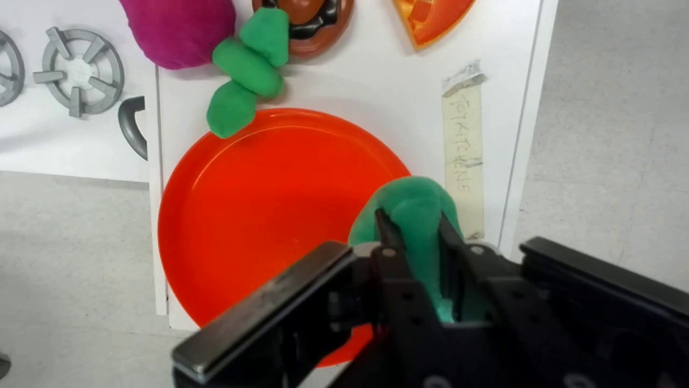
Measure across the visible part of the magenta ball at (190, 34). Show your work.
Physical size ≈ 5.4 cm
Edge pixels: (133, 34), (232, 34)
Size in the image = 232 - 133 = 99 px
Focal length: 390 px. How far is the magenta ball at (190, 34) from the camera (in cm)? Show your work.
Depth = focal length × physical size / size in the image = 390 × 5.4 / 99 = 21.3 cm
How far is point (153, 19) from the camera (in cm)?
21.4
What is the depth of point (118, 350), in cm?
135.2
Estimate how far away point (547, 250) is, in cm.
12.3
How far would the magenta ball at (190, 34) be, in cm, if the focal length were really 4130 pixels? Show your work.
Depth = focal length × physical size / size in the image = 4130 × 5.4 / 99 = 225.3 cm
